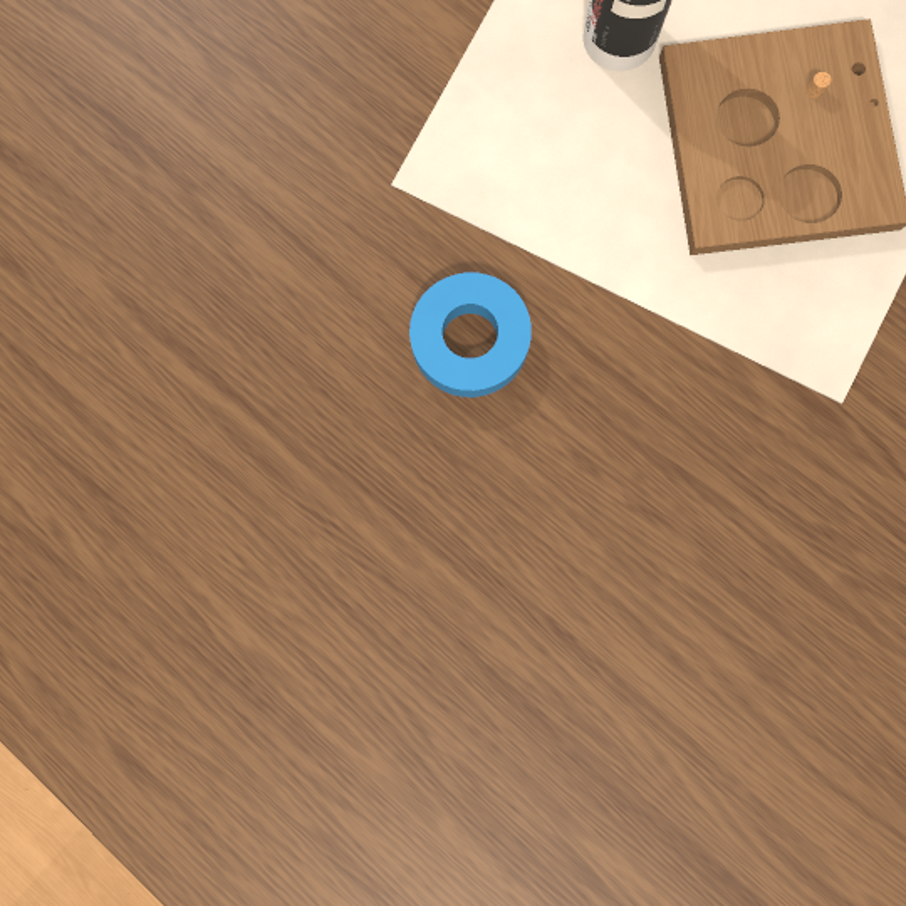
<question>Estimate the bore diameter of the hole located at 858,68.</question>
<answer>0.8 centimetres</answer>
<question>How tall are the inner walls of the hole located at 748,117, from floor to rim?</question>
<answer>0.9 centimetres</answer>
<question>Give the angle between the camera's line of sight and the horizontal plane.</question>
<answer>82°</answer>
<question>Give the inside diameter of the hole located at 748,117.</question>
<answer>3.6 centimetres</answer>
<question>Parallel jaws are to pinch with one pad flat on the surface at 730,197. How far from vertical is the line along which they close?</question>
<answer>0°</answer>
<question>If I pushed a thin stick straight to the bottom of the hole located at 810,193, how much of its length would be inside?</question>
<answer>0.6 centimetres</answer>
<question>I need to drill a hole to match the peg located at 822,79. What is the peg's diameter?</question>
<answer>1.0 centimetres</answer>
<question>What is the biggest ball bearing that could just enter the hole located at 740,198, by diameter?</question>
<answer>2.7 centimetres</answer>
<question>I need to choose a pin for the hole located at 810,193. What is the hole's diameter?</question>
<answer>3.6 centimetres</answer>
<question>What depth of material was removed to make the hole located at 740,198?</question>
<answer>0.4 centimetres</answer>
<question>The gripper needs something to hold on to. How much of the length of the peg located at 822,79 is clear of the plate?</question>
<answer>1.2 centimetres</answer>
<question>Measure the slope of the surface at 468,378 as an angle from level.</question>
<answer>0°</answer>
